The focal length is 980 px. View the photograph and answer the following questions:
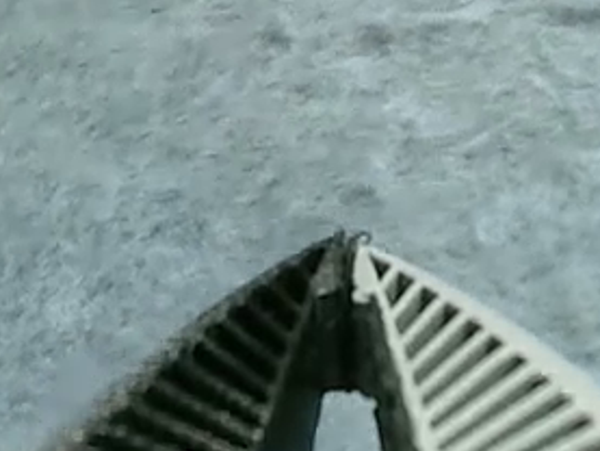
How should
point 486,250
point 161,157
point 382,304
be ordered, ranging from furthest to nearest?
1. point 161,157
2. point 486,250
3. point 382,304

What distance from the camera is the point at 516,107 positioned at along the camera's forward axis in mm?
187

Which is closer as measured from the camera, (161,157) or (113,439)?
(113,439)

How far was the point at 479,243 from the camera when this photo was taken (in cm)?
18.1

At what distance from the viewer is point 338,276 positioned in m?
0.125

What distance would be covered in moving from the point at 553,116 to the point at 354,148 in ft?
0.131

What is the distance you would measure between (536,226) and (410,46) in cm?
4.7

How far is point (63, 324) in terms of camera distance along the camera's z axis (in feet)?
0.670

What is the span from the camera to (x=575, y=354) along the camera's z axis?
0.559 feet

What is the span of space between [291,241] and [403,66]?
0.139ft

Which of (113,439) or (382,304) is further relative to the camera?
(382,304)

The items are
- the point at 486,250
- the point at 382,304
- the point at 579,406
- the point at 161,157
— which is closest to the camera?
the point at 579,406

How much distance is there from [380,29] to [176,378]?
0.114 m

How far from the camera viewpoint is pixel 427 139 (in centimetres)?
19.0

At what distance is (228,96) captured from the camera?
208 millimetres

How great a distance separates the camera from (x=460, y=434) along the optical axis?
0.314 ft

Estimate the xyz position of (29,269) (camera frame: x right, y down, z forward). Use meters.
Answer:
(-0.055, 0.009, 0.211)

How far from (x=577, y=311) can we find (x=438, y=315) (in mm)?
67

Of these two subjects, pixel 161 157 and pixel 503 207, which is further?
pixel 161 157

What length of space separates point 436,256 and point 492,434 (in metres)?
0.090

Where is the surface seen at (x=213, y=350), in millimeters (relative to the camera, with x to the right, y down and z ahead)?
(-9, 13, 108)

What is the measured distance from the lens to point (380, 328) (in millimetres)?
115

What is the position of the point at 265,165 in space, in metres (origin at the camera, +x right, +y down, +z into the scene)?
(-0.007, -0.012, 0.200)
